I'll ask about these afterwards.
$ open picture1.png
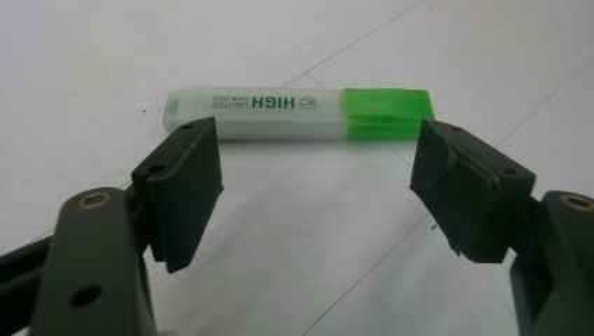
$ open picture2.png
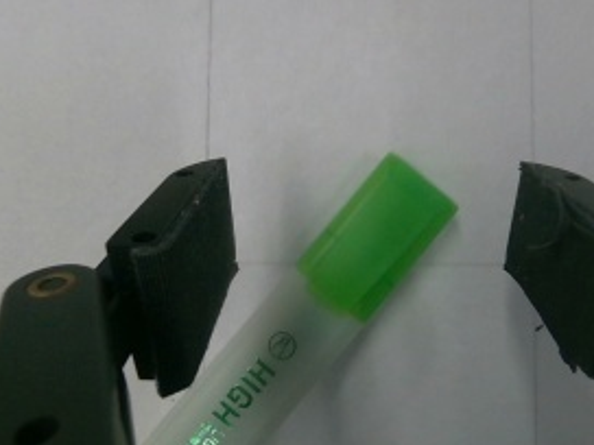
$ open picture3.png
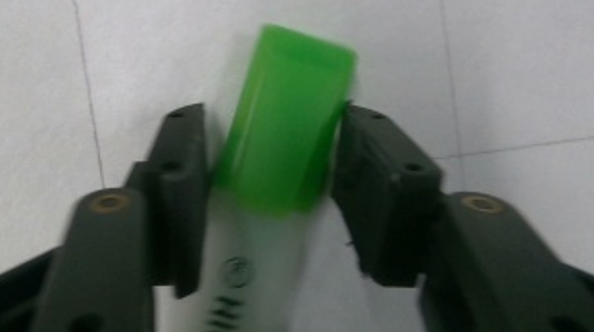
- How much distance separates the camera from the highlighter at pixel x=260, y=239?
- 10 cm.
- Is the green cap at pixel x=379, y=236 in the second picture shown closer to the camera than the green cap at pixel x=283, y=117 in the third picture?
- Nope.
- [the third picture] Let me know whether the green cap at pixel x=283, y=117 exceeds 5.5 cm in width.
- Nope.
